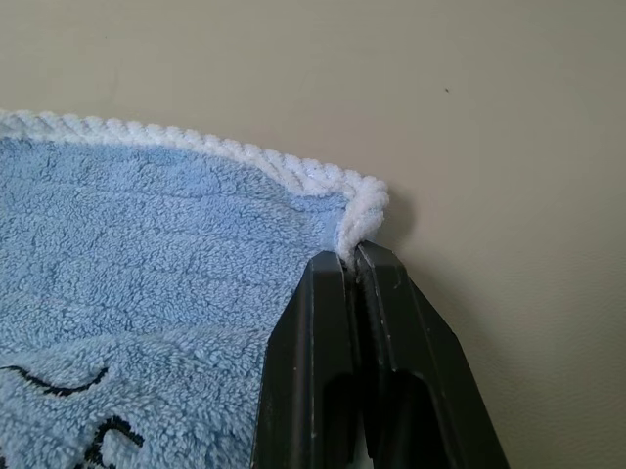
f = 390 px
Of the two, the surface at (394, 272) and the surface at (227, 256), the farther is the surface at (227, 256).
distance from the surface at (262, 190) to the surface at (338, 173) is roughly 2.2cm
The distance between the lens and the surface at (262, 190) is 10.8cm.
The towel at (148, 225) appears at a camera distance of 10.8cm.
Between the towel at (148, 225) and the surface at (394, 272), the distance is 7.1cm.
Depth comparison of the surface at (338, 173) and the surface at (101, 69): the farther is the surface at (101, 69).
The vector from the surface at (227, 256) to the surface at (197, 267) has a length of 0.8cm.
